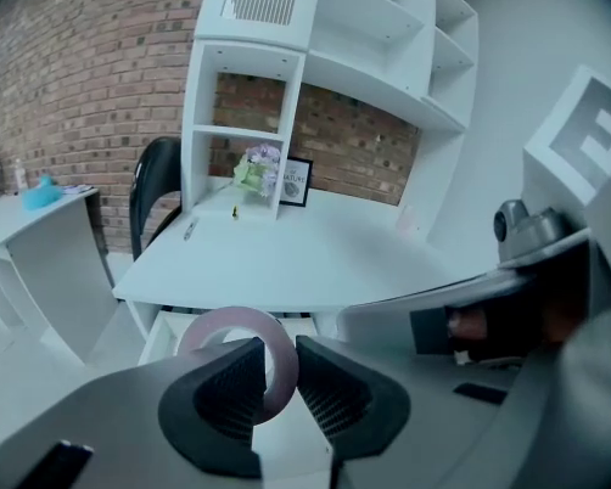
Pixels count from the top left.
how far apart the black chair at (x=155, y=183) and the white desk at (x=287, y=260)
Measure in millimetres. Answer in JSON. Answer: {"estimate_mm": 360}
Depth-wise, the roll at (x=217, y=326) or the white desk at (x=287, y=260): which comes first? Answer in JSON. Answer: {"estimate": "roll"}
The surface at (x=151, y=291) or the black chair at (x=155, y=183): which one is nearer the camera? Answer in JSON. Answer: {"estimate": "surface at (x=151, y=291)"}
